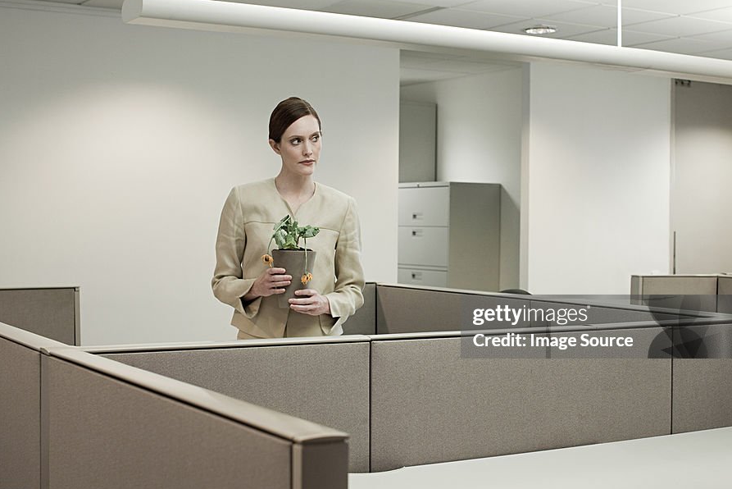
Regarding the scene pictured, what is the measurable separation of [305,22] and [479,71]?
5.26 metres

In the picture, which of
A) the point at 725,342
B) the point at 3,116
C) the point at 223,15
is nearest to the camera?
the point at 725,342

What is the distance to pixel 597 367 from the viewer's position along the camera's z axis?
226cm

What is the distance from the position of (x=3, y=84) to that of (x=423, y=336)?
4.21 meters

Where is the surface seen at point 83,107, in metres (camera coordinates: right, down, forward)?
(-1.69, -0.82, 5.63)

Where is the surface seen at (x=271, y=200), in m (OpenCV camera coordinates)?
(-0.26, -0.12, 2.59)

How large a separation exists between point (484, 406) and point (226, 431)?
1189mm

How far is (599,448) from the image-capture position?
7.19 feet

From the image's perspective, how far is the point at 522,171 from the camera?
7.12 m

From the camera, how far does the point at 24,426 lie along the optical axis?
5.09 feet

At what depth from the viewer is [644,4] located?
524 centimetres

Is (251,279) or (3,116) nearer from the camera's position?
(251,279)

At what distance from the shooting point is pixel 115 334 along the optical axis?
5.74 m

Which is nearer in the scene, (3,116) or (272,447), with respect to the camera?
(272,447)

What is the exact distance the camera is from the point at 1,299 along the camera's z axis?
3596mm

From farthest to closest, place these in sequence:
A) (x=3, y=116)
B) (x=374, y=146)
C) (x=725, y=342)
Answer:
(x=374, y=146)
(x=3, y=116)
(x=725, y=342)

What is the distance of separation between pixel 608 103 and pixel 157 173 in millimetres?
3689

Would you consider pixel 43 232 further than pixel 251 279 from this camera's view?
Yes

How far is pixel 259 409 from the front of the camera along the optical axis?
102 cm

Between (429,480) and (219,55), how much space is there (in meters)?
4.51

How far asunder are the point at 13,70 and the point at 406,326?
3005 millimetres

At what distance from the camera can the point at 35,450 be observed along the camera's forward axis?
1503mm

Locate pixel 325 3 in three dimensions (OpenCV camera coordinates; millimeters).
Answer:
(-238, -1399, 5441)
